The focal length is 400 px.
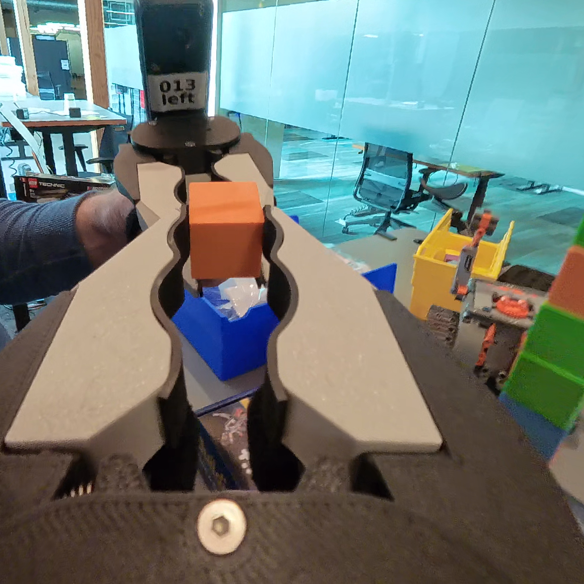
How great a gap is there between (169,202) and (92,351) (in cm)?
13.9

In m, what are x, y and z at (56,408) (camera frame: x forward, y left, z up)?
(0.064, 0.040, -0.019)

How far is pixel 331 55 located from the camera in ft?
9.621

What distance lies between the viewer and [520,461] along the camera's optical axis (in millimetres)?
71

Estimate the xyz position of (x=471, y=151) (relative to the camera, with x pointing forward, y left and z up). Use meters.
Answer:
(2.421, -0.987, 0.815)

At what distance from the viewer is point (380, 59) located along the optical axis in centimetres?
266.1

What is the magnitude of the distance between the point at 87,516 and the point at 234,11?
457.2 centimetres

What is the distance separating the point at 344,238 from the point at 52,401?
3748 millimetres

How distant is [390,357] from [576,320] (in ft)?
0.436

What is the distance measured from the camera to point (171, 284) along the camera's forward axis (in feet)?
0.324

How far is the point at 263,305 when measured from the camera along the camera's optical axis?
1.475 ft

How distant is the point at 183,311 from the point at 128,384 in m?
0.467

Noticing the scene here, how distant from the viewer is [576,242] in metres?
0.172

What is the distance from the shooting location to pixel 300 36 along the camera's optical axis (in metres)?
3.102

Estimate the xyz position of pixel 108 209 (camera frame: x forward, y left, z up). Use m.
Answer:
(0.287, 0.143, 0.063)

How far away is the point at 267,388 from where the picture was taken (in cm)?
7.8

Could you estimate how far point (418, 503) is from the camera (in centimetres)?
6.2
